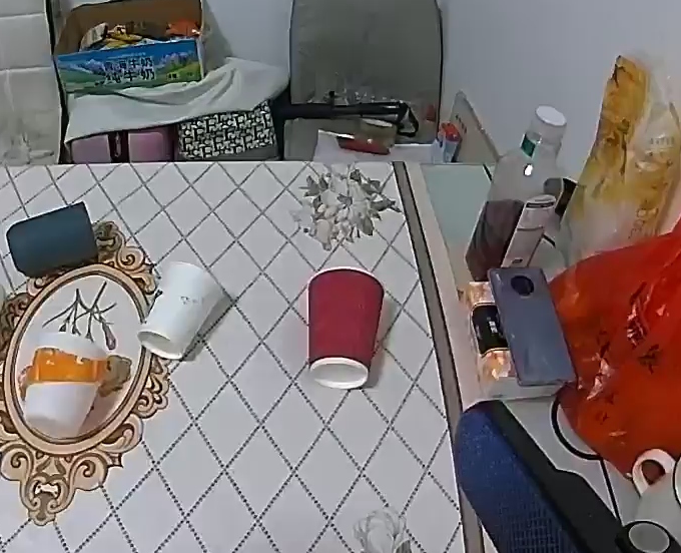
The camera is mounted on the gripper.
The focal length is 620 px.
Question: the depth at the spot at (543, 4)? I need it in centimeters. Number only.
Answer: 101.0

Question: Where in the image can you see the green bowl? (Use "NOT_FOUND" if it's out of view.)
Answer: NOT_FOUND

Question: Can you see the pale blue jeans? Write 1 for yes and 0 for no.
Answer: 0

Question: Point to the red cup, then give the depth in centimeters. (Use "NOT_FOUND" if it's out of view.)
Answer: (345, 323), 65.3 centimetres

